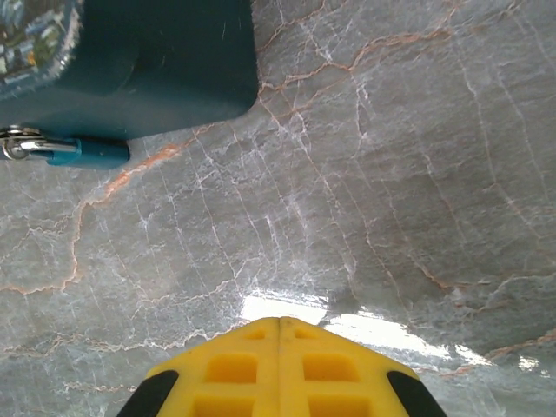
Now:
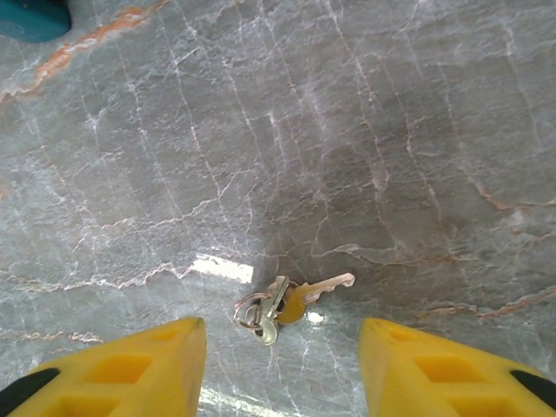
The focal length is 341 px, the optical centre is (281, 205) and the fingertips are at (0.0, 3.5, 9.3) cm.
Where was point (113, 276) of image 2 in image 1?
[160, 340]
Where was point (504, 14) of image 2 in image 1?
[421, 145]
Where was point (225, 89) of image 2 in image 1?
[234, 200]
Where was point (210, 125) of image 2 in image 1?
[225, 225]
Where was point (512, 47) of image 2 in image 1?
[431, 168]
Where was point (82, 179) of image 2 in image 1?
[137, 264]
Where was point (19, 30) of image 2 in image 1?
[96, 166]
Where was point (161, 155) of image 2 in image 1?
[192, 246]
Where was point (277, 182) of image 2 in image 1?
[276, 267]
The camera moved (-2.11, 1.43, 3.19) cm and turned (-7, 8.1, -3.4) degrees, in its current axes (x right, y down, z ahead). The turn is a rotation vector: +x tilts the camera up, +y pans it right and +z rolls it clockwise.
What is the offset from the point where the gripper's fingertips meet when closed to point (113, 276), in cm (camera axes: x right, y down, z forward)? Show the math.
Same point in image 1: (160, 340)
Lens distortion: small
Without the rotation = (160, 340) rotated by (7, -8.1, 3.4) degrees = (102, 292)
Shift in y = 292 - 276 = 16 px
Pixels from centre = 292 - 205 = 87 px
Depth = (focal length * move down - pixels from centre * move ahead) / shift = (341 * 1.43 - 87 * 3.19) / 16 = (487.63 - 277.53) / 16 = 210.1 / 16 = 13.1 cm
Right of the camera = (x - centre x) * depth / focal length = (113 - 281) * 13.1 / 341 = -6.5 cm
Down from the camera = (y - centre y) * depth / focal length = (276 - 205) * 13.1 / 341 = 2.7 cm
From the fingertips = (right, down, depth) - fingertips = (-6.5, 2.7, 13.1) - (0.0, 3.5, 9.3) = (-6.5, -0.8, 3.8) cm
Between the fingers? no
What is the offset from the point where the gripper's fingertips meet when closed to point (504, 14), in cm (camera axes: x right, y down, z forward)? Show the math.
Same point in image 1: (421, 145)
Lens distortion: small
Without the rotation = (421, 145) rotated by (7, -8.1, 3.4) degrees = (375, 112)
Shift in x = 375 - 504 = -129 px
Pixels from centre = 375 - 281 = 94 px
Depth = (focal length * move right - pixels from centre * move ahead) / shift = (341 * (-2.11) - 94 * 3.19) / (-129) = (-719.51 - 299.86) / (-129) = -1019.37 / (-129) = 7.9 cm
Right of the camera = (x - centre x) * depth / focal length = (504 - 281) * 7.9 / 341 = 5.2 cm
Down from the camera = (y - centre y) * depth / focal length = (14 - 205) * 7.9 / 341 = -4.4 cm
From the fingertips = (right, down, depth) - fingertips = (5.2, -4.4, 7.9) - (0.0, 3.5, 9.3) = (5.2, -7.9, -1.4) cm
Between the fingers? no
